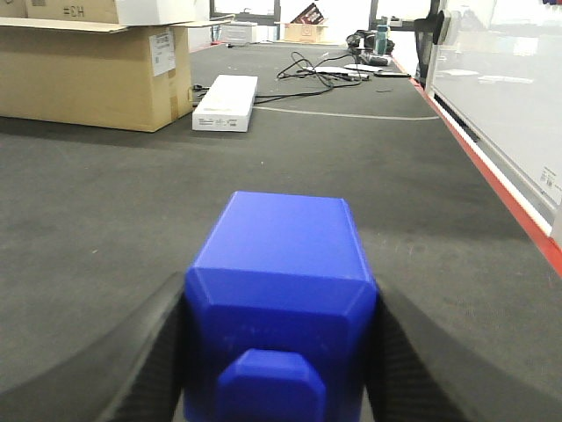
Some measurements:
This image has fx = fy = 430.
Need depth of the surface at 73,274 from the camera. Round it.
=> 53 centimeters
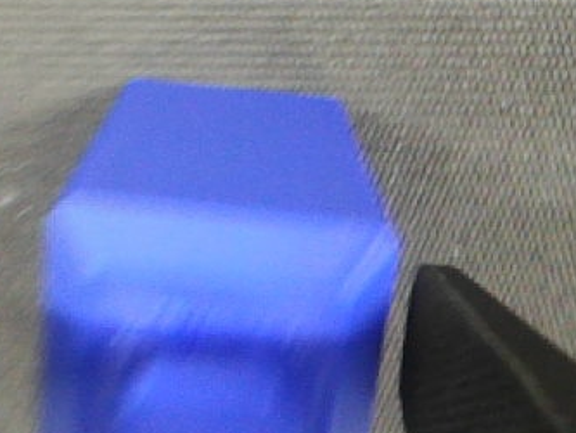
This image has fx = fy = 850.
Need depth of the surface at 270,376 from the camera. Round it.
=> 11 centimeters
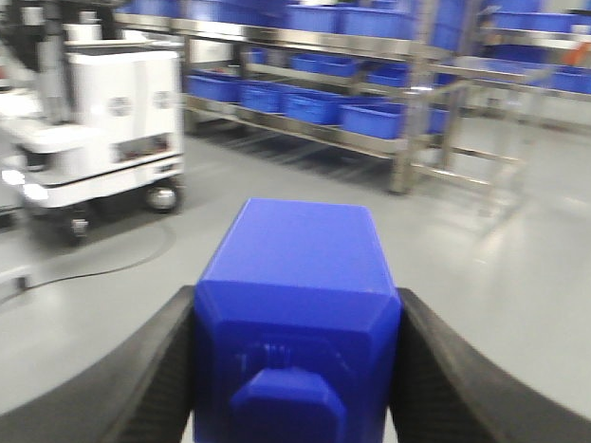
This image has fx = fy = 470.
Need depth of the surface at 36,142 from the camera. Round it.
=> 193 centimeters
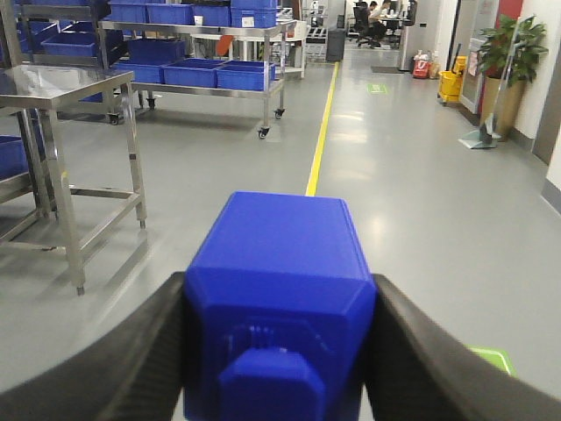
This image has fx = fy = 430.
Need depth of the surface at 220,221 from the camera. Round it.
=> 15 centimeters
